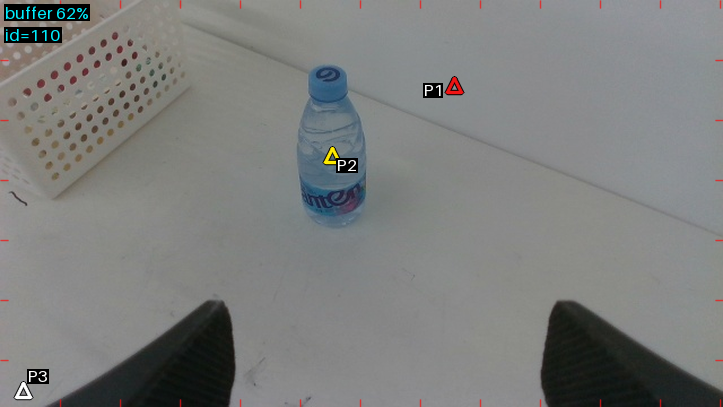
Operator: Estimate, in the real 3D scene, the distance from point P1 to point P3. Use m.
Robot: 0.504m
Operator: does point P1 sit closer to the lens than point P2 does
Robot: nope
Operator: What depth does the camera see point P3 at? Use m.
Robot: 0.401m
